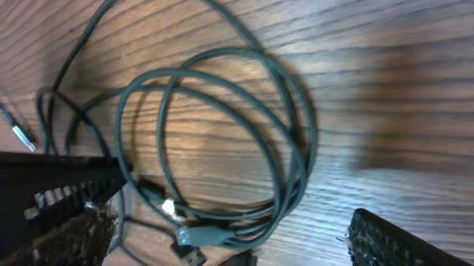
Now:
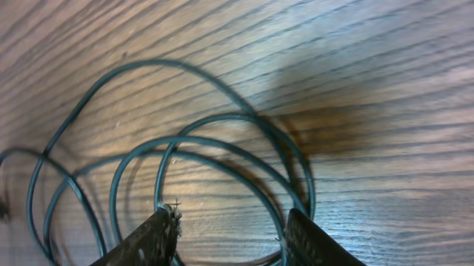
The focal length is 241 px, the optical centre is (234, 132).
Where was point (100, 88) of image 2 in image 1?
[105, 13]
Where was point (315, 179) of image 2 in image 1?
[320, 130]
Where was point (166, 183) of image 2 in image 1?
[168, 120]
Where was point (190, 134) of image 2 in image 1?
[193, 69]
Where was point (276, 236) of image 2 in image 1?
[271, 184]
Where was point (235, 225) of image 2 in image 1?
[232, 168]
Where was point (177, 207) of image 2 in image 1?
[178, 144]
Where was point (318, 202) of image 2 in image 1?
[318, 155]
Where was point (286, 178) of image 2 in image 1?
[288, 126]
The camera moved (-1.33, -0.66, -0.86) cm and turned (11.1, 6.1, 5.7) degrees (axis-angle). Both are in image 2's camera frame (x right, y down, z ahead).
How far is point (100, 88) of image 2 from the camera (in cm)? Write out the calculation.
Match in image 1: (105, 13)
Lens distortion: small
Without the rotation = (105, 13) rotated by (-11.1, -6.1, -5.7) degrees = (71, 75)
Parallax in x = 71 - 100 = -29 px
Pixels from centre = 71 - 234 = -163 px
Depth = (focal length × move right - pixels from centre × move ahead) / parallax = (241 × (-1.33) - (-163) × (-0.86)) / (-29) = (-320.53 - 140.18) / (-29) = -460.71 / (-29) = 15.9 cm
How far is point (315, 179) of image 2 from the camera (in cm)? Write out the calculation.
Match in image 1: (320, 130)
Lens distortion: small
Without the rotation = (320, 130) rotated by (-11.1, -6.1, -5.7) degrees = (295, 169)
Parallax in x = 295 - 315 = -20 px
Pixels from centre = 295 - 234 = 61 px
Depth = (focal length × move right - pixels from centre × move ahead) / parallax = (241 × (-1.33) - 61 × (-0.86)) / (-20) = (-320.53 - (-52.46)) / (-20) = -268.07 / (-20) = 13.4 cm
